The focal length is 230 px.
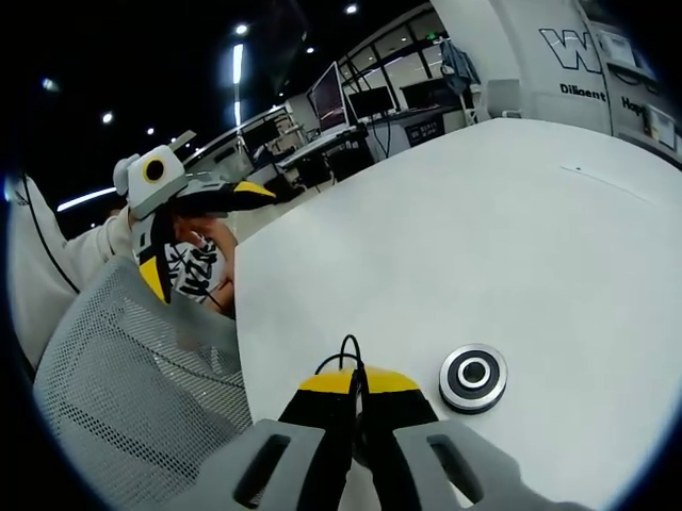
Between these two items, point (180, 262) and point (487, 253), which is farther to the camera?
point (180, 262)

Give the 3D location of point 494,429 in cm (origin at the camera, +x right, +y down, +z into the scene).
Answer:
(8.2, 9.6, 8.1)

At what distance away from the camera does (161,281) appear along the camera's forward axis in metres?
0.136

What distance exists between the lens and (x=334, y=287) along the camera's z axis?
0.783 feet

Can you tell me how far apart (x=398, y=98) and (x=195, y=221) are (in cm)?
430.1

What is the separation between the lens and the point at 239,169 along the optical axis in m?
4.450

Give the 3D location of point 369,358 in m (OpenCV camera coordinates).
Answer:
(0.013, 0.072, 0.158)

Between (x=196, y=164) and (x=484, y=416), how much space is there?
6148 mm

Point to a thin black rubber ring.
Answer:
(351, 349)

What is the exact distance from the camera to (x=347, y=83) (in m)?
3.735

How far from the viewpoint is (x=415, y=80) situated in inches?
106.77

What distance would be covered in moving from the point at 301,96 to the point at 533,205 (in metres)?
5.614

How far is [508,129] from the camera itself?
51.9cm

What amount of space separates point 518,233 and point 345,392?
0.224 metres

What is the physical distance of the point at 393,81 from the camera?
3056 millimetres

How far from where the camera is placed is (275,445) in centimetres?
4.6

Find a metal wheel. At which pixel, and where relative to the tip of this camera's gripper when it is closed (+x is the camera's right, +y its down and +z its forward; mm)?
(474,375), offset (64, 1, -25)

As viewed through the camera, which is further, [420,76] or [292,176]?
[292,176]

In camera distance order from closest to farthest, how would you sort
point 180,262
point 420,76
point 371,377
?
1. point 371,377
2. point 180,262
3. point 420,76
